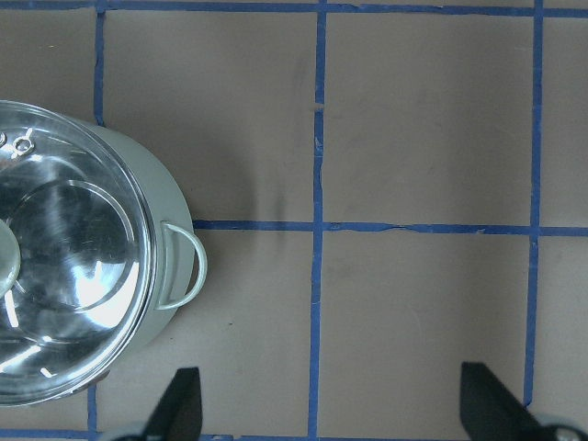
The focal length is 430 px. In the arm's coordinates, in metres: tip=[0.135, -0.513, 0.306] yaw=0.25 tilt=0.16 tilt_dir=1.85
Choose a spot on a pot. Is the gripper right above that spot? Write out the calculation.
Pot: at (98, 243)
Going straight down, the gripper lands at: (310, 286)
Gap right in the image ≈ -0.211 m
Gap up in the image ≈ 0.052 m
Image right, in the arm's axes = (cos(yaw), sin(yaw)) = (cos(0.25), sin(0.25)) = (0.969, 0.247)
Image up, in the arm's axes = (-sin(yaw), cos(yaw)) = (-0.247, 0.969)
Move = gap right * image right + gap up * image up = -0.211 * (0.969, 0.247) + 0.052 * (-0.247, 0.969) = (-0.217, -0.002) m
New position = tip + move = (0.135, -0.513) + (-0.217, -0.002) = (-0.082, -0.515) m
Length of the move = sqrt((-0.217)^2 + (-0.002)^2) = 0.217 m
Lined up (within 0.02 m)? 0.217 >= 0.02, so no
